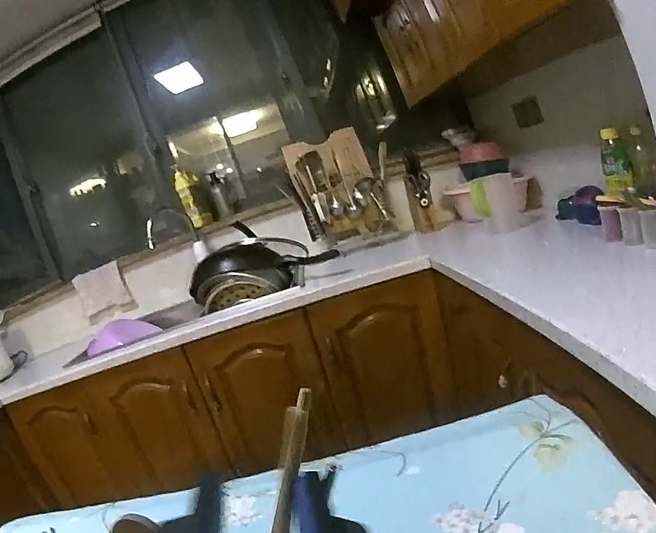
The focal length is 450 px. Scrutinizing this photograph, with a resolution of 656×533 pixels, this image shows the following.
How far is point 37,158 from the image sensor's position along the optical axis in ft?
5.750

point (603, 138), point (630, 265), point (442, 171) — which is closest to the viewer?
point (630, 265)

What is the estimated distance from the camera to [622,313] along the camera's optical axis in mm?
505

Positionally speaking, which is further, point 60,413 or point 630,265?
point 60,413

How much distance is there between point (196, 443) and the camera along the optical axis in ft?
3.983

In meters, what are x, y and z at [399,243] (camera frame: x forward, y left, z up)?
(1.500, -0.240, 0.083)

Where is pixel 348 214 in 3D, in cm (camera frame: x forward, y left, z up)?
(150.2, -6.9, 17.4)

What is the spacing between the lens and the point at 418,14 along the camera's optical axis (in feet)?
4.066

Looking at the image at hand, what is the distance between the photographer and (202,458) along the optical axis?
48.14 inches

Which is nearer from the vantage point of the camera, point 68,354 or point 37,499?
point 37,499

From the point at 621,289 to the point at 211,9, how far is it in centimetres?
187.6

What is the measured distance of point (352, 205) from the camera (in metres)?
1.495

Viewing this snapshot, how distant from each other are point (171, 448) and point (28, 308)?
104.9 cm

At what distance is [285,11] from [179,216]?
3.370 feet

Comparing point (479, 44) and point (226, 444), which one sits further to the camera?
point (226, 444)

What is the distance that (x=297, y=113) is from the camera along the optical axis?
1.814 m

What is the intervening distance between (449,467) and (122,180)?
1805mm

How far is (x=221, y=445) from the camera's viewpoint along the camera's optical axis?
47.99 inches

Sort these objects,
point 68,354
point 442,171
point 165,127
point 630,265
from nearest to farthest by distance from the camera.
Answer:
point 630,265
point 68,354
point 442,171
point 165,127

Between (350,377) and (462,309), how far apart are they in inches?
15.06

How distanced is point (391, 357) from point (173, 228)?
1033 millimetres

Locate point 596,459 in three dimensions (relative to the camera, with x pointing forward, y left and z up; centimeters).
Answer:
(34.3, -26.4, -16.1)

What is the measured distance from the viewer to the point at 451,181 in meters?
1.620
